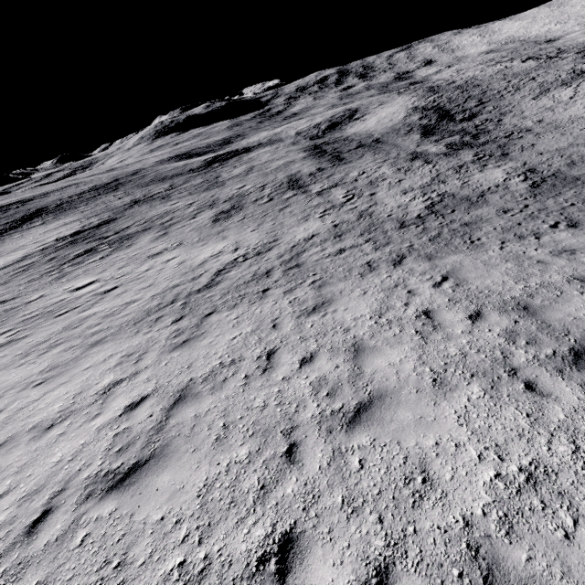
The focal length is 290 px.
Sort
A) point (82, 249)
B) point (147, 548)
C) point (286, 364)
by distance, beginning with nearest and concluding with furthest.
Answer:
1. point (147, 548)
2. point (286, 364)
3. point (82, 249)

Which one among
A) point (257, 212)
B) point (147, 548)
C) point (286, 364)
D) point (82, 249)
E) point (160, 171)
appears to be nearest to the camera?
point (147, 548)

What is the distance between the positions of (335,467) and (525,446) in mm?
2617

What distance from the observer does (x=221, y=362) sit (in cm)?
748

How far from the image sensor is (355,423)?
496 cm

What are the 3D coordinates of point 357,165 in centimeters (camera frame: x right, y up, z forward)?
(641, 1241, 2867)

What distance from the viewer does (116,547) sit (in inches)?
157

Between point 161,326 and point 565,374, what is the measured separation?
1071 centimetres

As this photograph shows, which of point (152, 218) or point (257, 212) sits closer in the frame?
point (257, 212)

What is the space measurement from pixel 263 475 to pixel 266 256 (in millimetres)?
11238

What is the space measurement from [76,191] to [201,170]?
24.7m

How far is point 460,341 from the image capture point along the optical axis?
6.27m

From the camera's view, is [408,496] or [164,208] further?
[164,208]

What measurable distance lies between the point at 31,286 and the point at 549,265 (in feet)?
90.6

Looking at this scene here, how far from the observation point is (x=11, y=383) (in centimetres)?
910

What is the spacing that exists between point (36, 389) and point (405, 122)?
49132mm

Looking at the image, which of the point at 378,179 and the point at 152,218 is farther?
the point at 152,218

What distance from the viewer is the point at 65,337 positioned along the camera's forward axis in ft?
37.5

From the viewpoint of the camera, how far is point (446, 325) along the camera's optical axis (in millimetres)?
6855

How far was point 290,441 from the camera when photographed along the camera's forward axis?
4.93 metres

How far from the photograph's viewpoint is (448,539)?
3.26 meters

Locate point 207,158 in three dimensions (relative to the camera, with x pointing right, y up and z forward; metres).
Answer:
(-16.13, 25.27, 55.19)

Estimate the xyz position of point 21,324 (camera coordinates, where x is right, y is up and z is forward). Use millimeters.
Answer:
(-13080, -1522, 14117)
